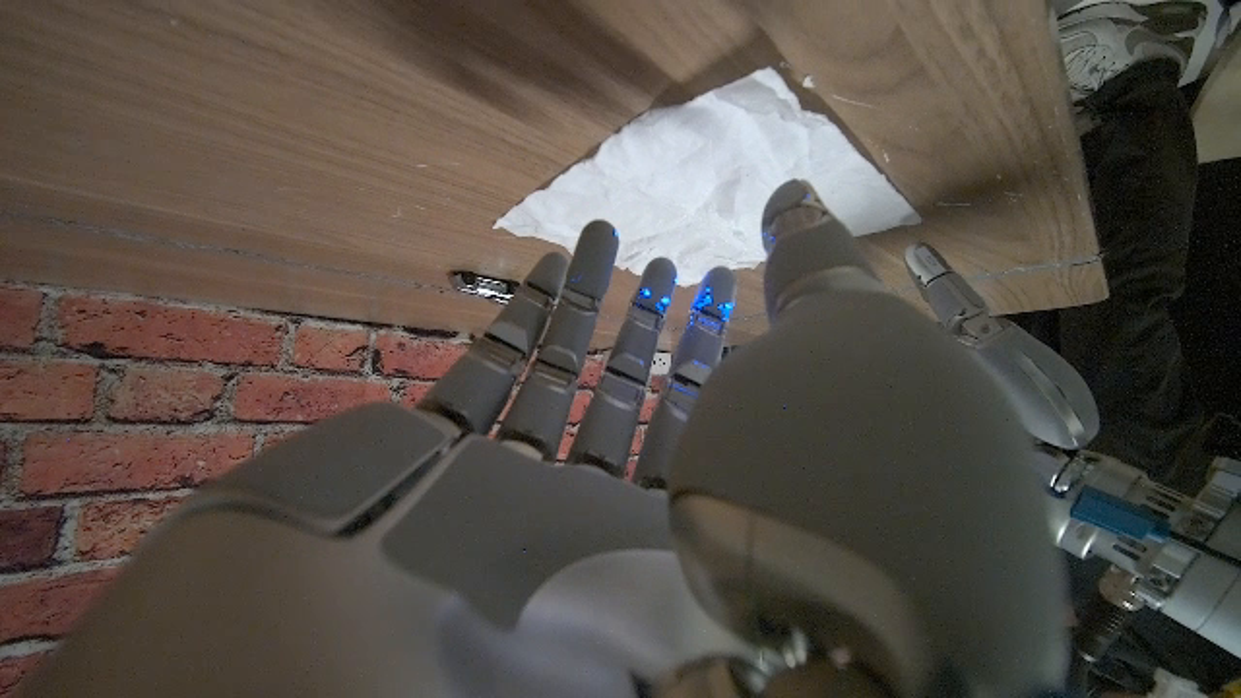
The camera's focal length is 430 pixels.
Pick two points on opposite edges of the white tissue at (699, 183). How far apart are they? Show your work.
Actual size ≈ 20.6 cm
Opposite edges: (517, 234), (848, 143)
Size in pixels = sqrt((848 - 517)^2 + (234 - 143)^2) = 343 px
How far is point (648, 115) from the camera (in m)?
0.181
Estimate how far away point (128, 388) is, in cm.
49.2
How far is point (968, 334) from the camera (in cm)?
23.1
